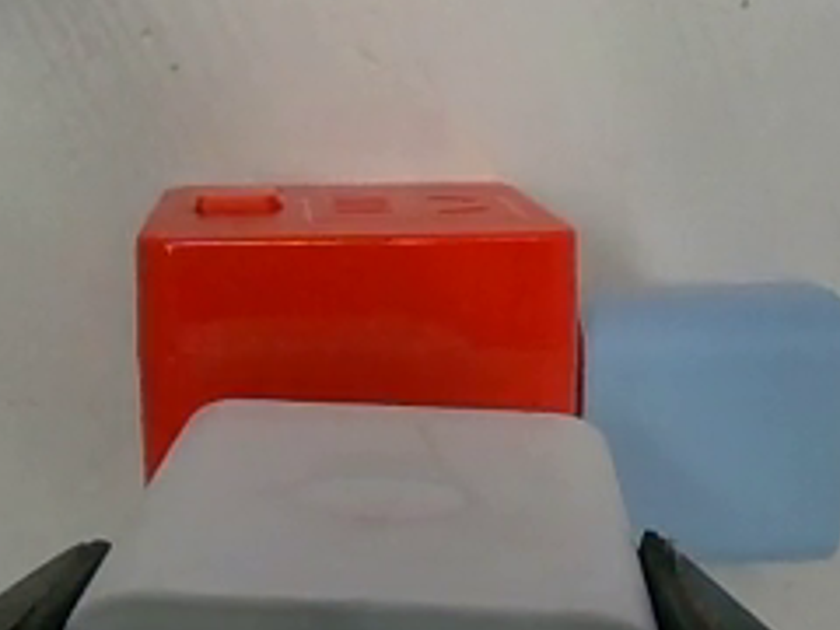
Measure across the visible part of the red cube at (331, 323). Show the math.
Real size ≈ 5.7 cm
Edges: (143, 331), (576, 313)
Apparent size = sqrt((576 - 143)^2 + (331 - 313)^2) = 433 px
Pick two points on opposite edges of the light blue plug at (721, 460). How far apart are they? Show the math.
Real size ≈ 4.1 cm
Edges: (721, 288), (721, 558)
Apparent size = 558 - 288 = 270 px
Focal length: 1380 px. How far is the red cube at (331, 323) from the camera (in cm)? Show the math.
Depth = focal length * real size / apparent size = 1380 * 5.7 / 433 = 18.2 cm
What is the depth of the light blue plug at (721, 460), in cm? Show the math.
Depth = focal length * real size / apparent size = 1380 * 4.1 / 270 = 21.0 cm
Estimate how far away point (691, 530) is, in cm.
20.6
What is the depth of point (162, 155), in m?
0.230
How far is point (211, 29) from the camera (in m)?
0.225
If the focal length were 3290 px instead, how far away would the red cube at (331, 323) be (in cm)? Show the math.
Depth = focal length * real size / apparent size = 3290 * 5.7 / 433 = 43.3 cm
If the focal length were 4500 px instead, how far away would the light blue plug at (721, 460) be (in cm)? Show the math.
Depth = focal length * real size / apparent size = 4500 * 4.1 / 270 = 68.3 cm
